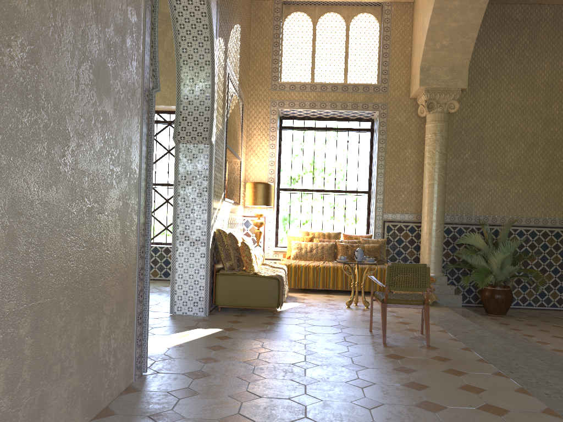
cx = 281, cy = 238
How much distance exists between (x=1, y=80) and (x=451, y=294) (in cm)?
1160

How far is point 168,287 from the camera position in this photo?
40.9ft

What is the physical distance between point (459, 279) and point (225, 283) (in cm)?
742

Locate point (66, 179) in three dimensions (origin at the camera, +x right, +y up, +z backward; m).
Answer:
(-1.54, 0.42, -3.49)

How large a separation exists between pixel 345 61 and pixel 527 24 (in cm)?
499

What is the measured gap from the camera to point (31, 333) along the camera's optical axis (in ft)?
10.2

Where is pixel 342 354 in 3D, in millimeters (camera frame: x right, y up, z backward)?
(814, -1555, -6526)

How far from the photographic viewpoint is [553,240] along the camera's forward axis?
13.4 metres

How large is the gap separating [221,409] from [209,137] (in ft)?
17.6

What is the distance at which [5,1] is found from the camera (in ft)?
8.93

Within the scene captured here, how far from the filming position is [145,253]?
5.30 meters

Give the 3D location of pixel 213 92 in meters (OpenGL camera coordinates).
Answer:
(-1.21, 2.60, -8.67)

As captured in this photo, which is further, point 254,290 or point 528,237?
point 528,237

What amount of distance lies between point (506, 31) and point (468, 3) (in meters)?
2.89

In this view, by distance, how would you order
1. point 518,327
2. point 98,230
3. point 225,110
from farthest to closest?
point 518,327 > point 225,110 > point 98,230

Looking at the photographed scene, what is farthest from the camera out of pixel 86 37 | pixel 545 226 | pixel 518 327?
pixel 545 226

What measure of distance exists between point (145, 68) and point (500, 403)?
4959 mm

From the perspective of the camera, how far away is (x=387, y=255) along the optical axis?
44.7 feet

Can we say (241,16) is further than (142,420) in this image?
Yes

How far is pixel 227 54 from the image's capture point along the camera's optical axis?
10019 millimetres

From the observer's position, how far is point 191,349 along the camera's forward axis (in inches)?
254

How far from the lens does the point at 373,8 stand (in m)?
13.7

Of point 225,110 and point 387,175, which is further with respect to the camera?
point 387,175
